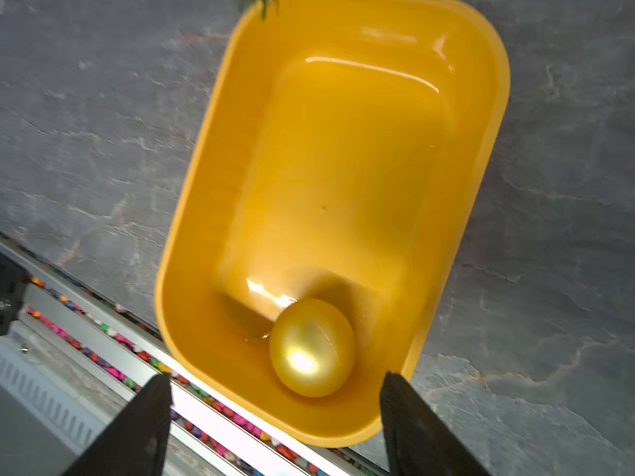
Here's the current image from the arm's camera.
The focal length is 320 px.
Operator: Which border of the frame, right or left, lies nearest the yellow tray at <189, 211>?
Robot: left
Operator: Which should you avoid if you want the smaller object, the yellow tray at <189, 211> or the matte gold ornament?
Robot: the yellow tray
Operator: If the ratio of the length of the matte gold ornament to the length of the yellow tray at <189, 211> were reported as greater than 1, would that be an error?
Robot: yes
Operator: Suppose the picture is rotated 270 degrees counterclockwise. Is the yellow tray at <189, 211> then in the top or bottom half?
Robot: top
